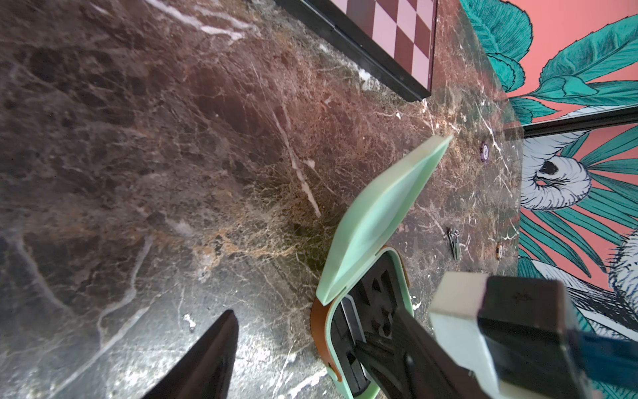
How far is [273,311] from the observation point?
16.0cm

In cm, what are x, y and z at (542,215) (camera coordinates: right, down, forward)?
(65.3, 6.0, 63.5)

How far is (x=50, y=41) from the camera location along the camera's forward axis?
3.77 inches

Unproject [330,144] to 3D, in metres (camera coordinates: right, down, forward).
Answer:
(0.014, -0.040, 0.194)

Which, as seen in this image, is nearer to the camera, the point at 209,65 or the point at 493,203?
the point at 209,65

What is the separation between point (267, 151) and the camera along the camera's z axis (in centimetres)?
15.8

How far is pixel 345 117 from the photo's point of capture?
205 millimetres

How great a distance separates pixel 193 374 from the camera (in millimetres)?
63

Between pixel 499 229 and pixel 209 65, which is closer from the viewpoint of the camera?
pixel 209 65

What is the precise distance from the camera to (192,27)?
12.9cm

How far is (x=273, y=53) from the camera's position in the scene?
161mm

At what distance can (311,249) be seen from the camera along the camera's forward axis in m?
0.181

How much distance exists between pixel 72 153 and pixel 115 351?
0.090m

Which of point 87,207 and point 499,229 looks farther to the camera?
point 499,229

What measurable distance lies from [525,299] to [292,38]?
19.7cm

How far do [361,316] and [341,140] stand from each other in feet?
0.475

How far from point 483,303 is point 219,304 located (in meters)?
0.137

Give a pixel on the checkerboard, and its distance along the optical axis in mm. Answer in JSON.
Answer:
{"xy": [397, 31], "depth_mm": 207}

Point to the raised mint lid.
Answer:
(376, 214)
